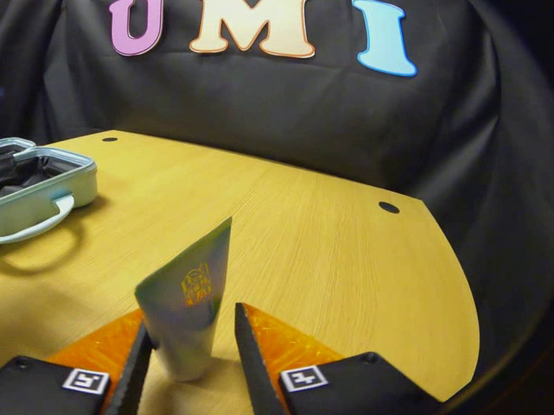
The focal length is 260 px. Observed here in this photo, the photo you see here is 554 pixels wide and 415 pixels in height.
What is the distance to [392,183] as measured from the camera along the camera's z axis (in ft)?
2.32

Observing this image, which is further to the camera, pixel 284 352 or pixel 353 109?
pixel 353 109

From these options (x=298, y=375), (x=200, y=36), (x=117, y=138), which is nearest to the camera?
(x=298, y=375)

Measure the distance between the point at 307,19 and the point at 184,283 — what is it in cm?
78.2

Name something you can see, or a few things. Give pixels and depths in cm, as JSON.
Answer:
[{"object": "table", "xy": [322, 238], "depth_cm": 40.6}, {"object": "green tube", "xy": [189, 301], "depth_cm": 10.1}]

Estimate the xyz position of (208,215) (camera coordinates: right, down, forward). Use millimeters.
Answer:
(-111, 16, 402)

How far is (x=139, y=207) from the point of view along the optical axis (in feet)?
1.23

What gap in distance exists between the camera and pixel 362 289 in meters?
0.31

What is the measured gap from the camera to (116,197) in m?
0.39

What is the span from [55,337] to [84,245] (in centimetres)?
16.3

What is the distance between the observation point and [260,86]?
640 mm

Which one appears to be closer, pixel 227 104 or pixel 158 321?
pixel 158 321

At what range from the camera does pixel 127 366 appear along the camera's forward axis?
0.227ft

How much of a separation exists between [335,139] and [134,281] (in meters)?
0.63

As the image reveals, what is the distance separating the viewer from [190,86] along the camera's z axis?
2.169 ft

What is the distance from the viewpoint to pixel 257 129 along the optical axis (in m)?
0.71

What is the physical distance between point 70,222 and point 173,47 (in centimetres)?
68.0

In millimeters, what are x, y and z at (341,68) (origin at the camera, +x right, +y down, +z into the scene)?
(213, -414, 583)
